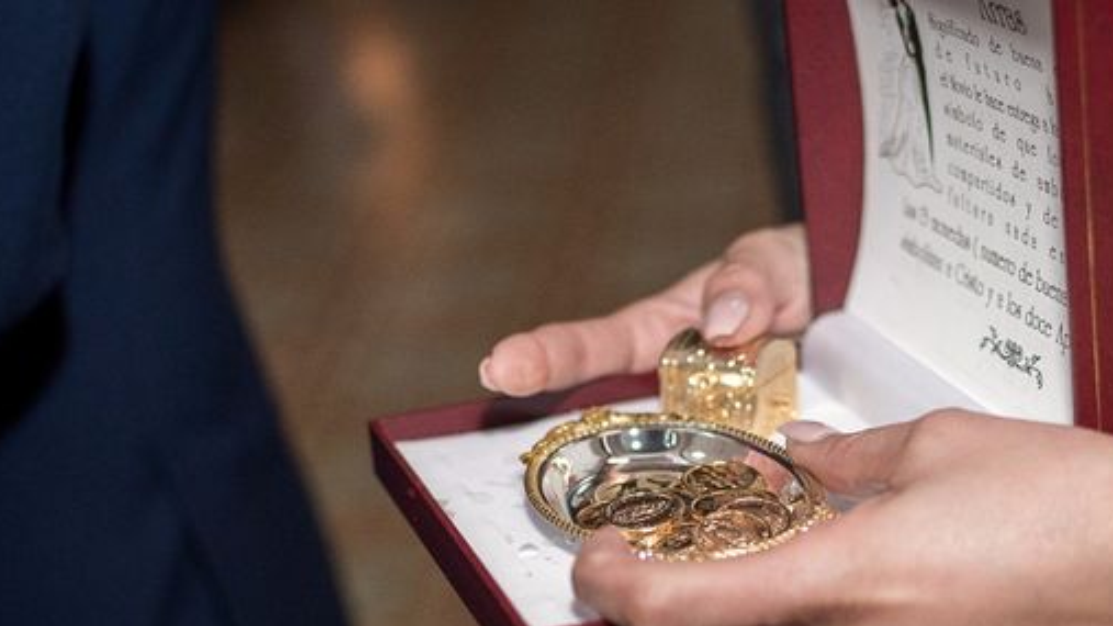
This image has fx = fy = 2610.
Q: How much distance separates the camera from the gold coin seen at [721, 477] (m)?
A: 0.628
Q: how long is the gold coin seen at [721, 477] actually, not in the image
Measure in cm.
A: 1.9
